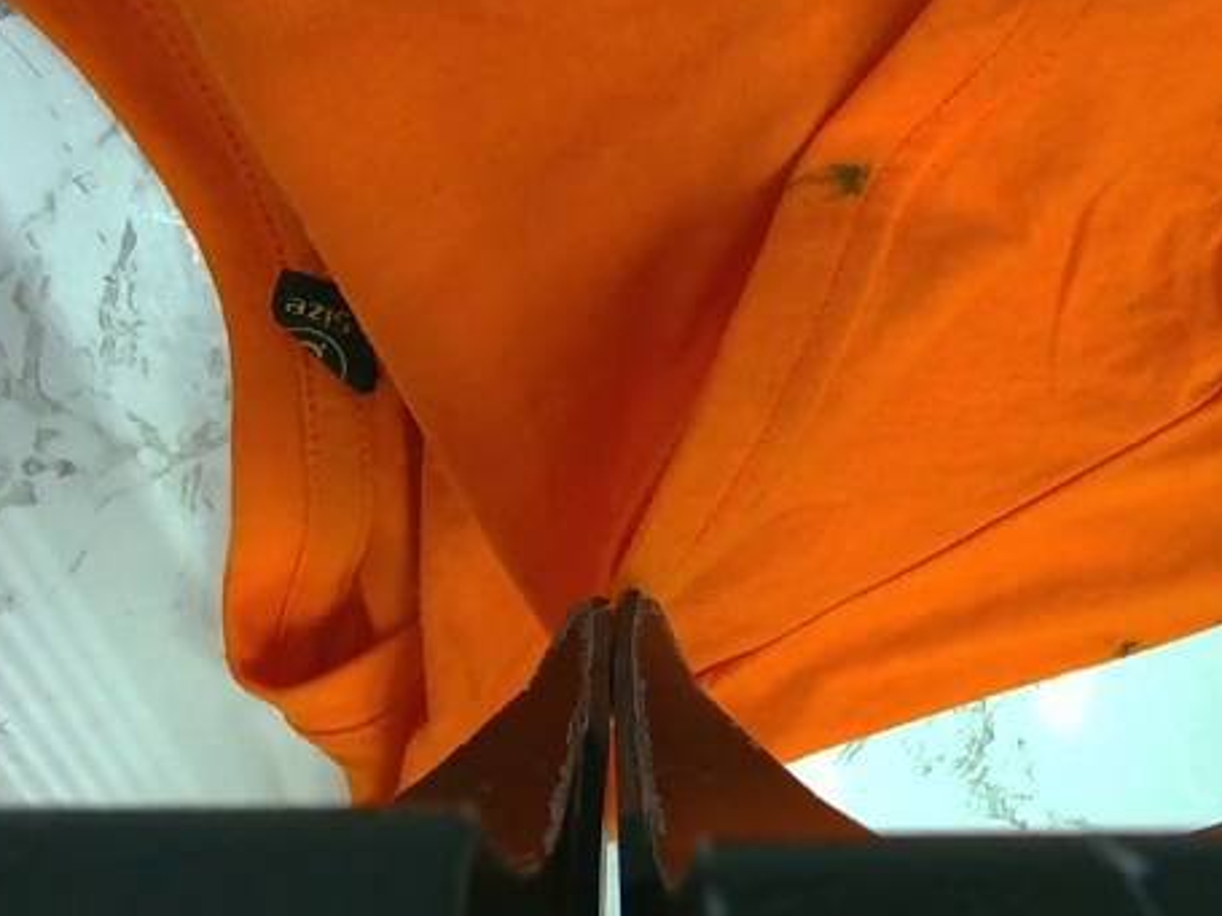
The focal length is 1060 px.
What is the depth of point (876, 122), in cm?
18.0
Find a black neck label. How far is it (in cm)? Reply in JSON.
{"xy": [315, 312], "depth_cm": 17.2}
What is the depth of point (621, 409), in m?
0.197
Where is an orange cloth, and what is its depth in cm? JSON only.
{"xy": [906, 256], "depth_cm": 19.3}
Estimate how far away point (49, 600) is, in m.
0.197
